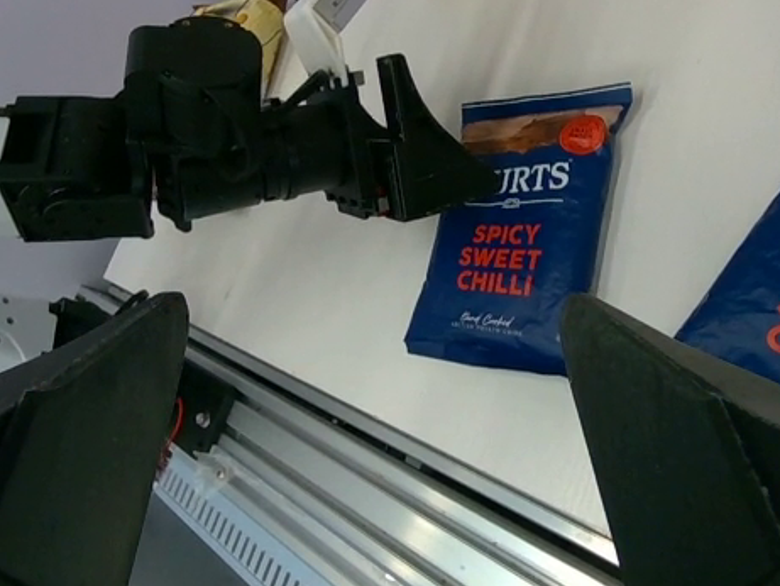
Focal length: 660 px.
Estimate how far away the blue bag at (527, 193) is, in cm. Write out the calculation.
Physical span ≈ 19.0 cm
Endpoints: (485, 366), (552, 94)
Span in pixels = √((552 - 485)² + (366 - 94)²) = 280 px
Depth = focal length · physical span / span in pixels = 660 · 19.0 / 280 = 44.8 cm
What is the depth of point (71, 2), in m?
0.825
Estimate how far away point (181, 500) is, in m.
0.581
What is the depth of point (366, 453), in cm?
47.1
